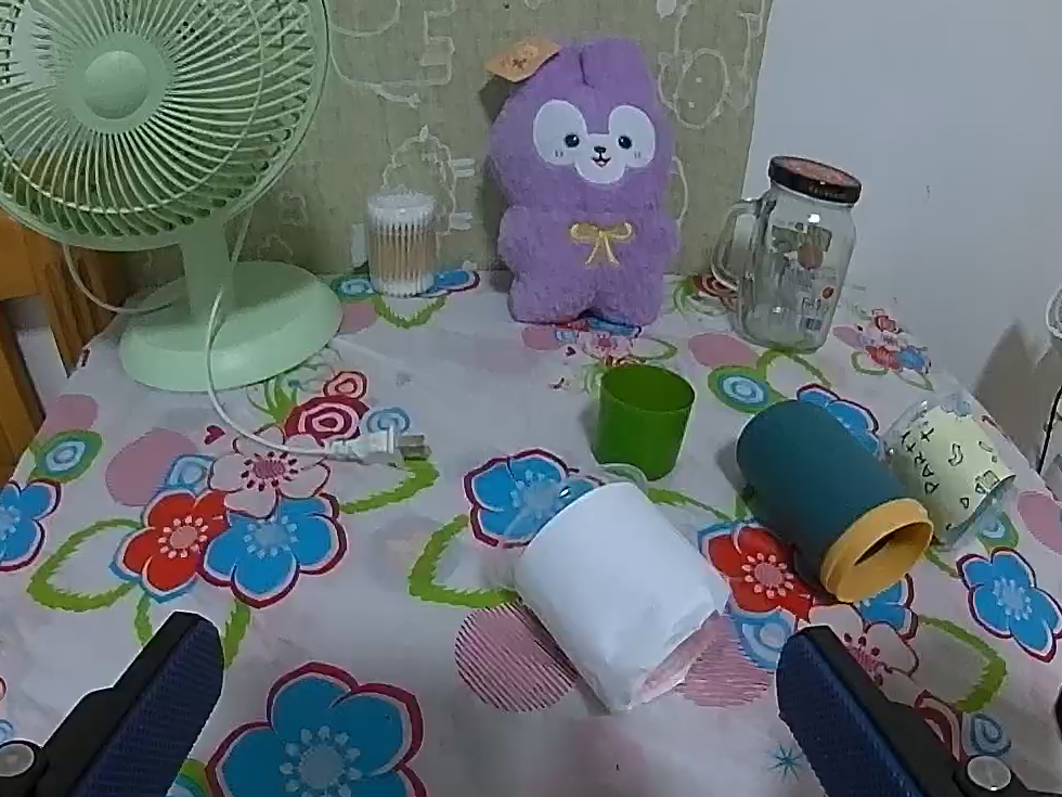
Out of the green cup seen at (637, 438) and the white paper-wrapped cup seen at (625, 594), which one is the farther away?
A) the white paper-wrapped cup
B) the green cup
B

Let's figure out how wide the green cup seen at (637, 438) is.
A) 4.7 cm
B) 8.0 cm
A

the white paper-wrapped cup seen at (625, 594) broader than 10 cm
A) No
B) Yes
A

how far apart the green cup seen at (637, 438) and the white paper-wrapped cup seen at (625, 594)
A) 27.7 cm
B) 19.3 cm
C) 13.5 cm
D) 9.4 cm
C

